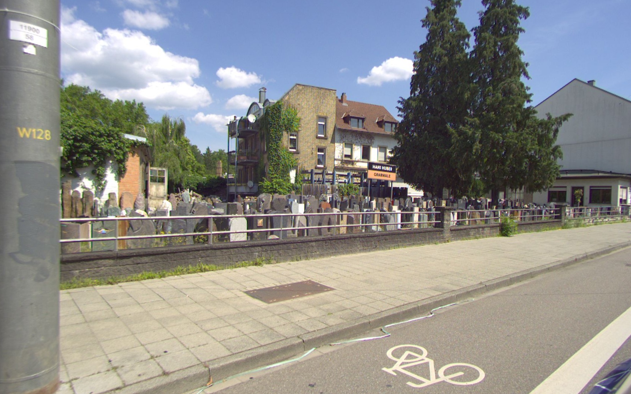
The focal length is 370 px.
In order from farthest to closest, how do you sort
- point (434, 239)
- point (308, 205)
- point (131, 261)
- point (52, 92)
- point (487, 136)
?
point (487, 136) > point (308, 205) > point (434, 239) > point (131, 261) > point (52, 92)

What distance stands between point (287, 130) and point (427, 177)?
51.7ft

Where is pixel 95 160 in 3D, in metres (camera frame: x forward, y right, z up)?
(14.95, -8.95, 1.42)

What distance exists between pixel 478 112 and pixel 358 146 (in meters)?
17.7

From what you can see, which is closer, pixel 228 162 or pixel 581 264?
pixel 581 264

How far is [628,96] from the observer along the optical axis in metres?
35.8

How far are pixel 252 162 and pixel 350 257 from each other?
112 ft

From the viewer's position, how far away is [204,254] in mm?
6164

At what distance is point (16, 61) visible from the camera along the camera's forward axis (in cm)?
235

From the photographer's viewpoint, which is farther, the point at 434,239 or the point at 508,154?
the point at 508,154

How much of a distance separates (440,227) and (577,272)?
3630mm

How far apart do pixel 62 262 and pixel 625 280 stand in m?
9.56

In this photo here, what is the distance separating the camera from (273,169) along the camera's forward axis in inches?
1424

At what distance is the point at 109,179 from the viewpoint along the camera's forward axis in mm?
15546

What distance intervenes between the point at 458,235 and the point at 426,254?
3.59 m

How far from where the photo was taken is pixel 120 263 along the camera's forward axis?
17.5 ft

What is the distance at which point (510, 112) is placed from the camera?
22.8 metres

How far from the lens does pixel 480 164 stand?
2268 cm

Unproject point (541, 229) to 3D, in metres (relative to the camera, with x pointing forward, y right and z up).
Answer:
(16.08, 9.66, -1.34)

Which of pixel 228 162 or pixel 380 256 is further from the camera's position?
pixel 228 162

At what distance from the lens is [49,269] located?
4746 mm

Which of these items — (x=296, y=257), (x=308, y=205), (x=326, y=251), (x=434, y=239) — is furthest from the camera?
(x=308, y=205)

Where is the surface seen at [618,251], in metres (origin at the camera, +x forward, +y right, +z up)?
(11.53, 9.27, -1.60)
